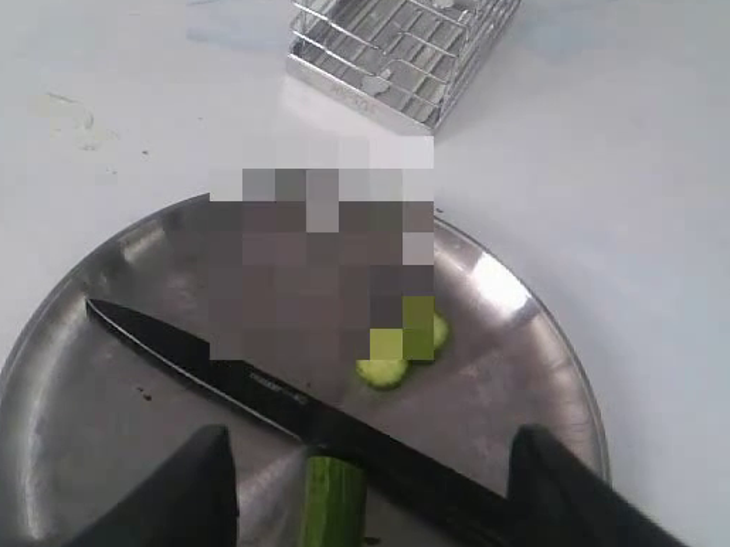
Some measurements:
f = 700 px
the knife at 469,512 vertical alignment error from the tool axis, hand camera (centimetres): down: 12.4
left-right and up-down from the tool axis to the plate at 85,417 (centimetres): left: 11.9, then down: 8.3
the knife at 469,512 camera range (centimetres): 30.2
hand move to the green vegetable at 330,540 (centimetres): left: 1.5, then down: 11.5, then forward: 12.0
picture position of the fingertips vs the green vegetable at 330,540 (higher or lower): higher
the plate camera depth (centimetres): 29.7
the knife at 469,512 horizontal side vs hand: right
